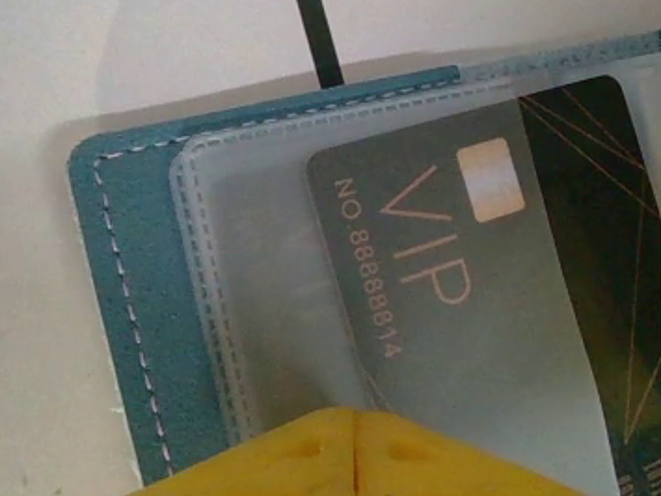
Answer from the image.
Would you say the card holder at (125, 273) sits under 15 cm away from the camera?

Yes.

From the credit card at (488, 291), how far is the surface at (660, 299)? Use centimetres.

Approx. 3.1 cm.

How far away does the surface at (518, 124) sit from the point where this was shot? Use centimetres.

Approx. 10.9 cm.

